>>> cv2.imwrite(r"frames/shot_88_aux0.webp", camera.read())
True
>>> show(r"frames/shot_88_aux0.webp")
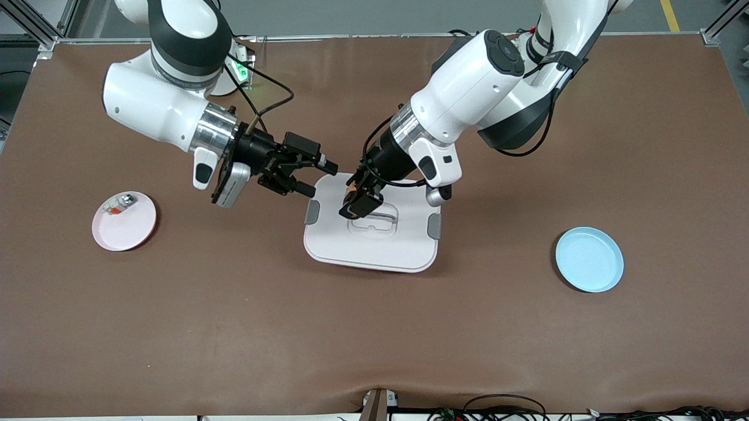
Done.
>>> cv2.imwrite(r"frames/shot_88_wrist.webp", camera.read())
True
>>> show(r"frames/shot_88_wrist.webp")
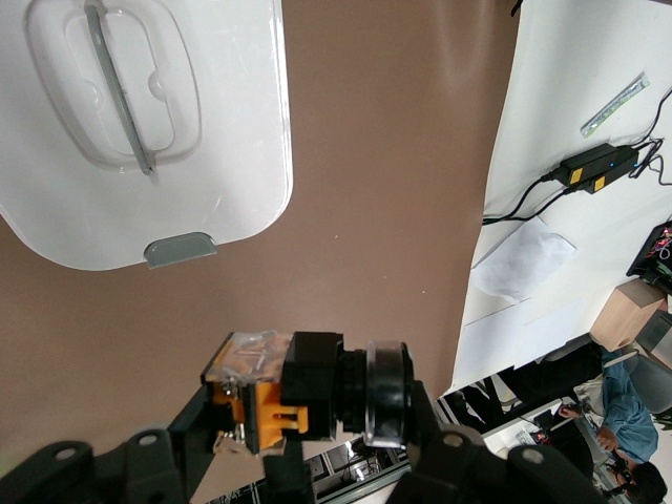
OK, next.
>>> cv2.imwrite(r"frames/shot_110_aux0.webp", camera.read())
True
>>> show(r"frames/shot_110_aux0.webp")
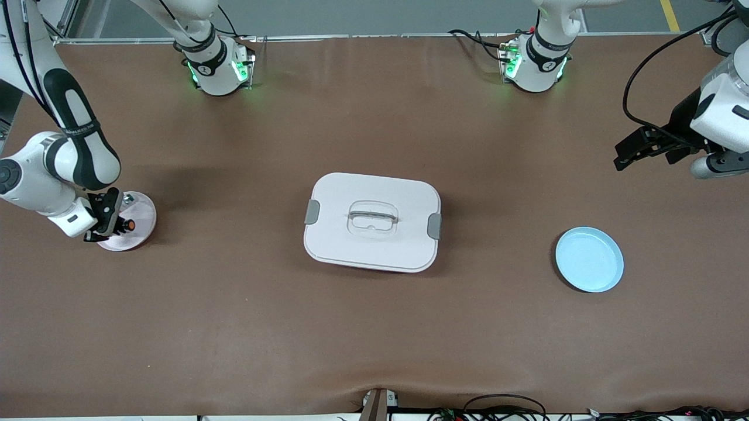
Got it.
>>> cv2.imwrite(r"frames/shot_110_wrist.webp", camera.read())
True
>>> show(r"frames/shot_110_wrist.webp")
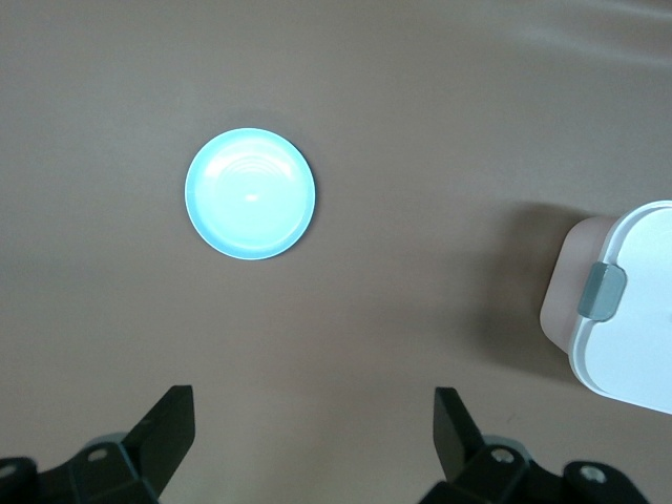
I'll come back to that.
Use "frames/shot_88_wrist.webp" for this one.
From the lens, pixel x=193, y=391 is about 80 cm away.
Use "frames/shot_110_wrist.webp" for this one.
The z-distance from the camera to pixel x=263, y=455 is 65 cm.
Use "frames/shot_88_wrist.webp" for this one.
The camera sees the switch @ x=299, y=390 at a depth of 12 cm.
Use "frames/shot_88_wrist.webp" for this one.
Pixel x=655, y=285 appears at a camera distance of 124 cm.
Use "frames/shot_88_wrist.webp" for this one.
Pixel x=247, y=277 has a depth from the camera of 65 cm.
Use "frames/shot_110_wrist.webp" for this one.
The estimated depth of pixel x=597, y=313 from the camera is 46 cm.
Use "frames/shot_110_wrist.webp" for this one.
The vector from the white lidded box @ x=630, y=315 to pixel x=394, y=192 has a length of 33 cm.
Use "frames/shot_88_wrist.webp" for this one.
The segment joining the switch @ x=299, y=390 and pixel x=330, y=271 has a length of 59 cm.
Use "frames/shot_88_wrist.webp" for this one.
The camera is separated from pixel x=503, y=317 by 110 cm.
